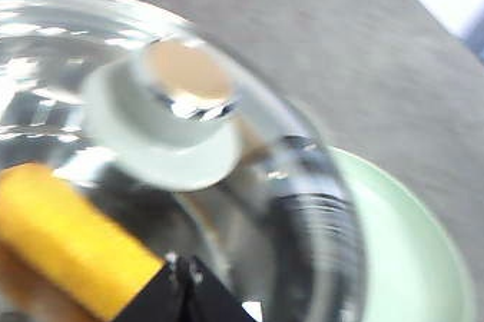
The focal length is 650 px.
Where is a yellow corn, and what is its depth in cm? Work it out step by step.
Location: (70, 238)
Endpoints: (37, 274), (92, 206)
Size in the image = √((92 - 37)² + (274 - 206)²) = 87 px
Actual size ≈ 3.8 cm
Distance from the camera = focal length · actual size / size in the image = 650 · 3.8 / 87 = 28.4 cm
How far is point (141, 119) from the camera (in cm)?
25.1
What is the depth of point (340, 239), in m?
0.320
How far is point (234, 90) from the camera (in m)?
0.257
